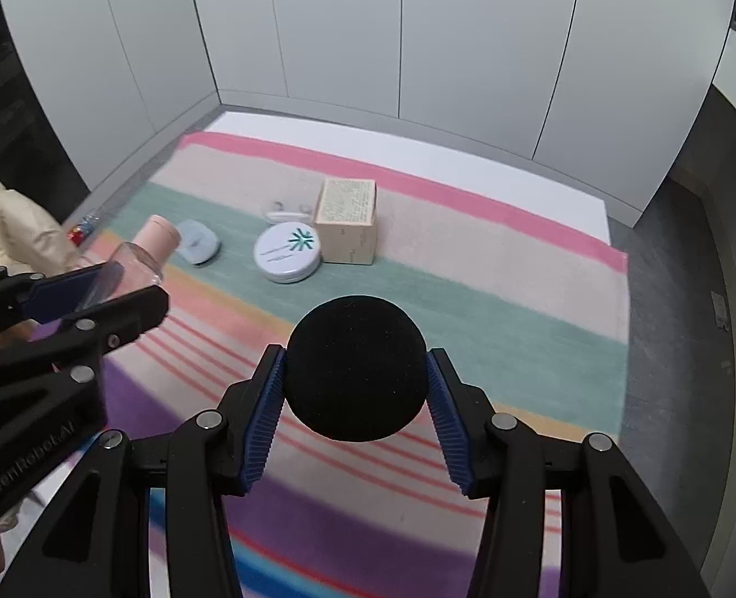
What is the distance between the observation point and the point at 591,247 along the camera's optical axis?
0.290 m

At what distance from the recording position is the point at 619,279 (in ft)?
0.890

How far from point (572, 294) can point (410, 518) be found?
0.224 m

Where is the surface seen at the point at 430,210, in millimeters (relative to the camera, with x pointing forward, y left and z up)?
(313, -60, 84)

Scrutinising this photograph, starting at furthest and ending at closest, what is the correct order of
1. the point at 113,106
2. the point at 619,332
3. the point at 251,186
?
the point at 113,106, the point at 251,186, the point at 619,332

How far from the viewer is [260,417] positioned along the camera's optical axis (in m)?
0.084

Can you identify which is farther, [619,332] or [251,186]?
[251,186]

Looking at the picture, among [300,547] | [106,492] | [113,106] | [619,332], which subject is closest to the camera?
[106,492]

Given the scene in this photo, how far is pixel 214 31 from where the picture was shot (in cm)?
95.9

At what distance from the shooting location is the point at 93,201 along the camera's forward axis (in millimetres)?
939

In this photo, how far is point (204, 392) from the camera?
0.227 metres

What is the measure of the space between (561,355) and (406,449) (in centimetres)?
14.1

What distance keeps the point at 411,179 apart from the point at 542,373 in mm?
226

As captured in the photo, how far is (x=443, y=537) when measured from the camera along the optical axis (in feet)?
0.586

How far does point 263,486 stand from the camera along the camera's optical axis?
196 mm

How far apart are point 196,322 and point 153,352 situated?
48 mm

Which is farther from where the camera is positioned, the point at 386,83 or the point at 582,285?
the point at 386,83

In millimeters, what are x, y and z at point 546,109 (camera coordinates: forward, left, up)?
(763, -518, 520)

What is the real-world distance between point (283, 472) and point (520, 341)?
19.7cm

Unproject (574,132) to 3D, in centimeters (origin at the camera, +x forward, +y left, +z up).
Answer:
(77.2, -61.0, 46.4)

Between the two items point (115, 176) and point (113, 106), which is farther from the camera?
point (115, 176)

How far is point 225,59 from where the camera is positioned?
1070mm

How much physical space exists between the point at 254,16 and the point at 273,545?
138.5 centimetres
